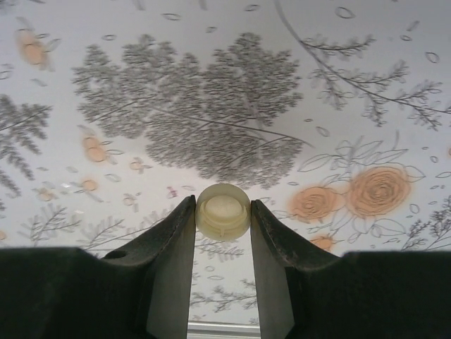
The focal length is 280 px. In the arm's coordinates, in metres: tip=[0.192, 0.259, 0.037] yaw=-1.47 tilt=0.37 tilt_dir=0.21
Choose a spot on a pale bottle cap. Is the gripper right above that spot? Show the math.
Pale bottle cap: at (223, 210)
Where the gripper would land: (223, 204)
Error right in the image ≈ 0.000 m
Error up in the image ≈ 0.002 m
Image right, in the arm's axes = (cos(yaw), sin(yaw)) = (cos(-1.47), sin(-1.47)) = (0.101, -0.995)
Image up, in the arm's axes = (-sin(yaw), cos(yaw)) = (0.995, 0.101)
Move = error right × image right + error up × image up = 0.000 × (0.101, -0.995) + 0.002 × (0.995, 0.101) = (0.002, 0.000) m
New position = tip + move = (0.192, 0.259) + (0.002, 0.000) = (0.194, 0.259) m
Distance to move = √(0.002² + 0.000²) = 0.002 m
Lined up (within 0.02 m)? 0.002 < 0.02, so yes
